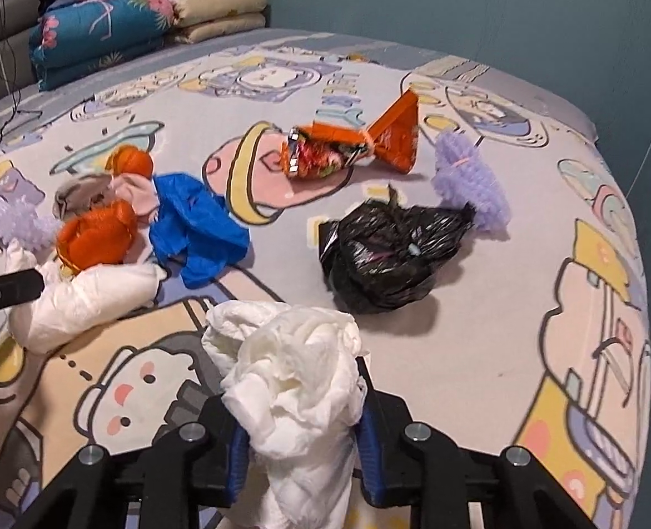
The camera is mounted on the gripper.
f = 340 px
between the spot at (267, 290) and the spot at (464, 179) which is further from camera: The spot at (464, 179)
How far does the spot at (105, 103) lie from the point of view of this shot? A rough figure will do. About 512 millimeters
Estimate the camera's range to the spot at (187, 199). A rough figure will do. About 220 millimeters
